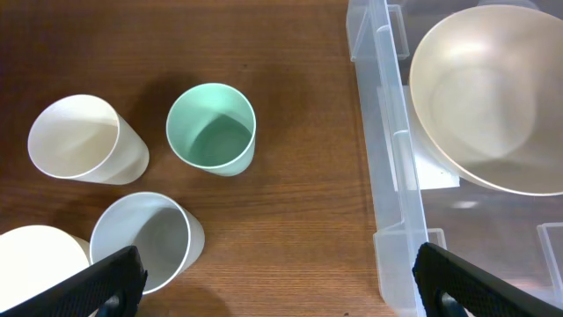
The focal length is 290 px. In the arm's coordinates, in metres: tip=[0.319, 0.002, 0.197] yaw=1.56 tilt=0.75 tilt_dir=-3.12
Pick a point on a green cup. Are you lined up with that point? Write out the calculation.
Green cup: pixel (212, 118)
Going straight down, the gripper lands at: (286, 251)
Error right in the image ≈ -0.079 m
Error up in the image ≈ 0.134 m
Image right, in the arm's axes = (cos(yaw), sin(yaw)) = (cos(1.56), sin(1.56)) = (0.011, 1.000)
Image up, in the arm's axes = (-sin(yaw), cos(yaw)) = (-1.000, 0.011)
Move = error right × image right + error up × image up = -0.079 × (0.011, 1.000) + 0.134 × (-1.000, 0.011) = (-0.135, -0.078) m
New position = tip + move = (0.319, 0.002) + (-0.135, -0.078) = (0.184, -0.076) m
Distance to move = √((-0.135)² + (-0.078)²) = 0.156 m
Lined up (within 0.02 m)? 0.156 ≥ 0.02, so no
